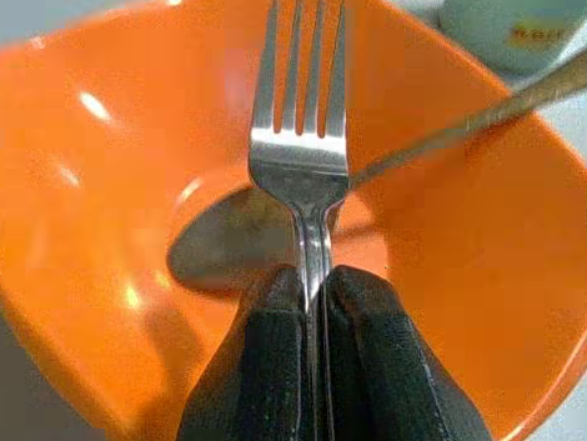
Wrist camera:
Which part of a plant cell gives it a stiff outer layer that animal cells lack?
The cell wall
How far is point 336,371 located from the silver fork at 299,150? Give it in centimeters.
7.4
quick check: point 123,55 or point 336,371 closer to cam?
point 336,371
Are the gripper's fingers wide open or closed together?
Closed together
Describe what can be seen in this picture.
A gripper with dark fingers holds a metal fork over an orange bowl with a spoon resting in it, and part of a pale green object shows in the top right corner.
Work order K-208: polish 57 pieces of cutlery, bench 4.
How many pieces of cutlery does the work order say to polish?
57 pieces
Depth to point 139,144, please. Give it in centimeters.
18.2
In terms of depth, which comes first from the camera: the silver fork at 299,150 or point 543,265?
silver fork at 299,150
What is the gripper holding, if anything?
A metal fork
